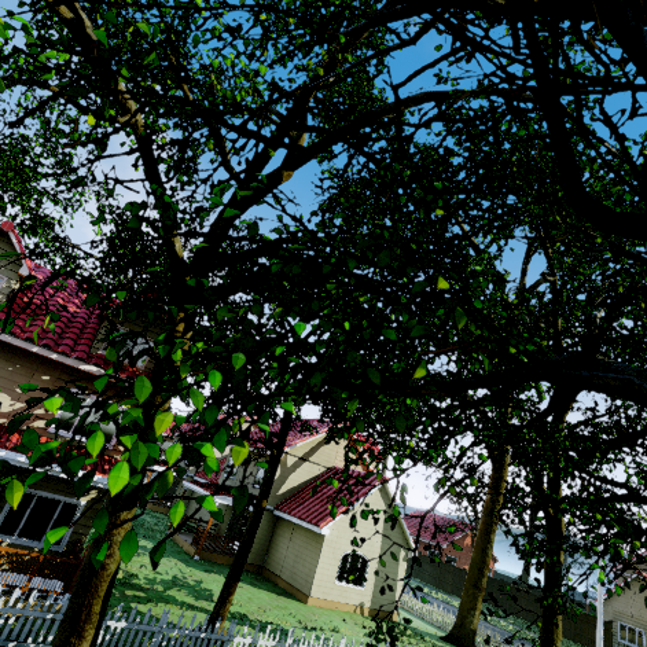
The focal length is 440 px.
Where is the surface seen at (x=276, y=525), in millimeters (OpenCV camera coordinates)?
(-2682, 11758, 27579)

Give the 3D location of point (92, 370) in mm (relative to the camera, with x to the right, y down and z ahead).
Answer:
(-7500, 1419, 14916)

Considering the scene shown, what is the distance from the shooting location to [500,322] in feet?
26.9

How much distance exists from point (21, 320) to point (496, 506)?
2499cm

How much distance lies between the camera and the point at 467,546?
58.1 meters

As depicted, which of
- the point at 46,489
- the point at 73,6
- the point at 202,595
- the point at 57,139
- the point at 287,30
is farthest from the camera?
the point at 202,595

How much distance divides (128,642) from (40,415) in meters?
6.89

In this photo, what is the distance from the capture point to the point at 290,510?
86.4 ft

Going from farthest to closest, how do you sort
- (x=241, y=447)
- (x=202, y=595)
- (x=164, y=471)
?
(x=202, y=595) > (x=164, y=471) > (x=241, y=447)

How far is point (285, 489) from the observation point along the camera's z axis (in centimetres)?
2826

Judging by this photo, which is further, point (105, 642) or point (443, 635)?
point (443, 635)

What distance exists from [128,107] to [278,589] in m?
24.0

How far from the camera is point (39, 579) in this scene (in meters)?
13.9

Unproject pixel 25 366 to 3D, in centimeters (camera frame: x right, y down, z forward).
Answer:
(-930, 123, 1437)

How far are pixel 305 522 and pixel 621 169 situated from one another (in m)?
21.9

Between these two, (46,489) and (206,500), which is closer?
(206,500)

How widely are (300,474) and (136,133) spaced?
24.9m

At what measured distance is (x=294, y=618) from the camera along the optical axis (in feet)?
65.0

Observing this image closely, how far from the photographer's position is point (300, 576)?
23.9 metres

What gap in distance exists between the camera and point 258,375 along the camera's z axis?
3.43m

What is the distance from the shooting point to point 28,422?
1427 centimetres

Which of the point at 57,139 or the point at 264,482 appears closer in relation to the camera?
the point at 57,139

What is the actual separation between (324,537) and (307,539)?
1508 millimetres
